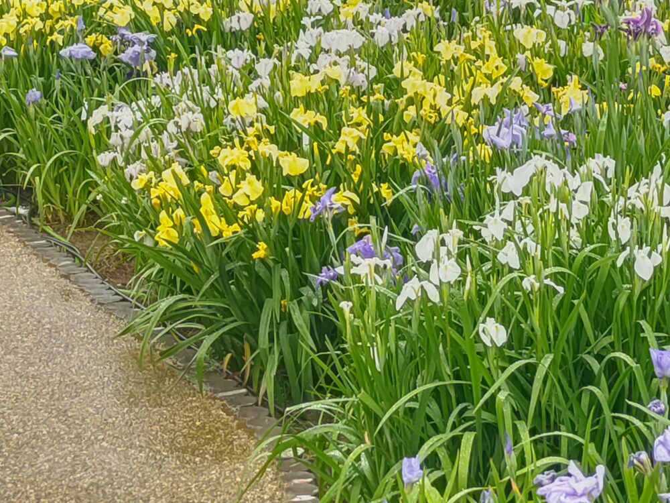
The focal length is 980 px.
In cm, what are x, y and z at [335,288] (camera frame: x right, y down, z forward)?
(0, 10, 252)

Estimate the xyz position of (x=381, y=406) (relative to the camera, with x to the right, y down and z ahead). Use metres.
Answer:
(0.10, 0.35, 2.18)

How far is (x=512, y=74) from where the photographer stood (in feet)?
11.0

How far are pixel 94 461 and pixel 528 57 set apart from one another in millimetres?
2206

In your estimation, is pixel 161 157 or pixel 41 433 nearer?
pixel 41 433

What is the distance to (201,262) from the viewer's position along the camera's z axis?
119 inches

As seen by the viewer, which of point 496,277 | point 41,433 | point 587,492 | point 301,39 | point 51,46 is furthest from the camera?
point 51,46

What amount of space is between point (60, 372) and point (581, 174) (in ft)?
5.81

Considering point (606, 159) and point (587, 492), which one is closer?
point (587, 492)

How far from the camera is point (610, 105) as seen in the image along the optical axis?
3094 millimetres

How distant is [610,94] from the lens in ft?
10.5

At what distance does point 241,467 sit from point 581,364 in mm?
984

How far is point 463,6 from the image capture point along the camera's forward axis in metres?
5.15

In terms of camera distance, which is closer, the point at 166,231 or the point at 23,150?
the point at 166,231

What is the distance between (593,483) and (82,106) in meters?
3.42

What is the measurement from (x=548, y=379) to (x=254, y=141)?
4.56 feet

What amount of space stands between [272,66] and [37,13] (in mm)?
1744

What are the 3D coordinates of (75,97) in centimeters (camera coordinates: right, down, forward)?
(-119, -70, 446)

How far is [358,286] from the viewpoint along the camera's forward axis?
249 cm

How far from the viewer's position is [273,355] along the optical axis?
2.89 m

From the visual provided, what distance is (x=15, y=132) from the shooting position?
4453 millimetres

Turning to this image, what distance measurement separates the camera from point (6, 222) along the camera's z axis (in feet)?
14.2

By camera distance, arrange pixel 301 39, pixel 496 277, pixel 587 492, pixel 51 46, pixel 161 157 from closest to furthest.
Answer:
pixel 587 492, pixel 496 277, pixel 161 157, pixel 301 39, pixel 51 46
